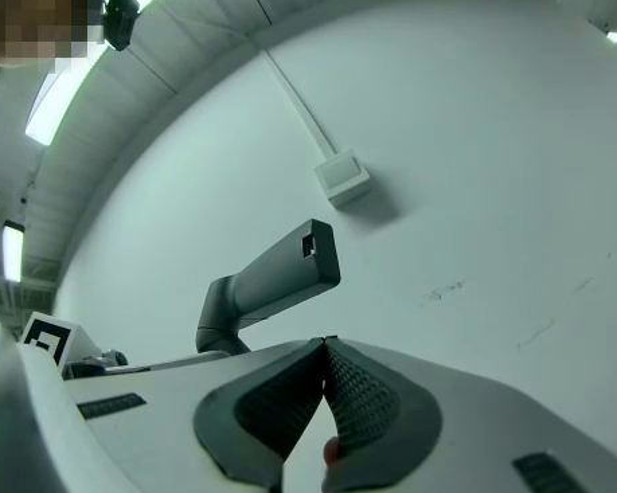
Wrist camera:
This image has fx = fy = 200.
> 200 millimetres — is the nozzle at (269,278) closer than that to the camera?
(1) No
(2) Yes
2
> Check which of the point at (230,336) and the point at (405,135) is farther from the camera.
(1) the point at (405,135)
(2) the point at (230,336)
1
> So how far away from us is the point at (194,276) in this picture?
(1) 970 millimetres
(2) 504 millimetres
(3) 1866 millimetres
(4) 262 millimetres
2
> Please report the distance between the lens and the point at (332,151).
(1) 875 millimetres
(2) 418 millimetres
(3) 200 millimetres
2
